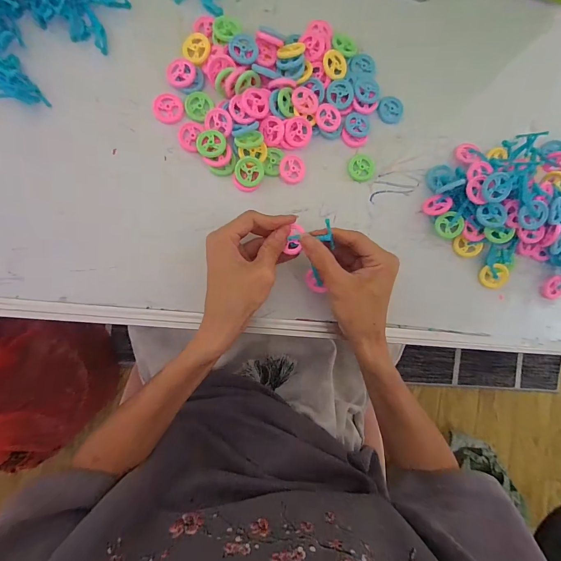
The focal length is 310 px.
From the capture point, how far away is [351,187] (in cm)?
35.2

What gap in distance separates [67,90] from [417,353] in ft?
3.228

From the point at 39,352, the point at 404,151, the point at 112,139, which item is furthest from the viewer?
the point at 39,352

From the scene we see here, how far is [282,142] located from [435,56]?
24.0 cm

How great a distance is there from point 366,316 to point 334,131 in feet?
0.681

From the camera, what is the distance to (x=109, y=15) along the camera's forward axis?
30.8cm

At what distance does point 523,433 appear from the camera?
944 millimetres

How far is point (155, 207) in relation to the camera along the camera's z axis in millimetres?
322

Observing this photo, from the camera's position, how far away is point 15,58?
0.962 ft

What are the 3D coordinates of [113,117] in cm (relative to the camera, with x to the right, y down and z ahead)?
(-16.8, -16.5, 31.2)

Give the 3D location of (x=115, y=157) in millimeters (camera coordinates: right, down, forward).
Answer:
(-168, -125, 314)

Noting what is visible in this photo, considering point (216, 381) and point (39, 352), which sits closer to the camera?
point (216, 381)

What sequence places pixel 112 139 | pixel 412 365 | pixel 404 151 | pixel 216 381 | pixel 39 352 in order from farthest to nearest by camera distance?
pixel 412 365 → pixel 39 352 → pixel 216 381 → pixel 404 151 → pixel 112 139

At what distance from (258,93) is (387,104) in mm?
150

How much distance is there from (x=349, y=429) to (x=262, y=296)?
1.008 feet

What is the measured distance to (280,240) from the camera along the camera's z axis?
291mm

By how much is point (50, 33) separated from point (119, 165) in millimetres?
136

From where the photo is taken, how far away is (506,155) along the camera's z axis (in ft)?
1.207

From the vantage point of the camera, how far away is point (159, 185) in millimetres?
322

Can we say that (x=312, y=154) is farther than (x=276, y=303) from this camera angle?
No

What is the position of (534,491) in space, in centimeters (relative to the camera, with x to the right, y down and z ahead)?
(76.4, 63.6, 93.0)

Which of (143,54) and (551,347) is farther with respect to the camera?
(551,347)

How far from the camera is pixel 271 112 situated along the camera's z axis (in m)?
0.322
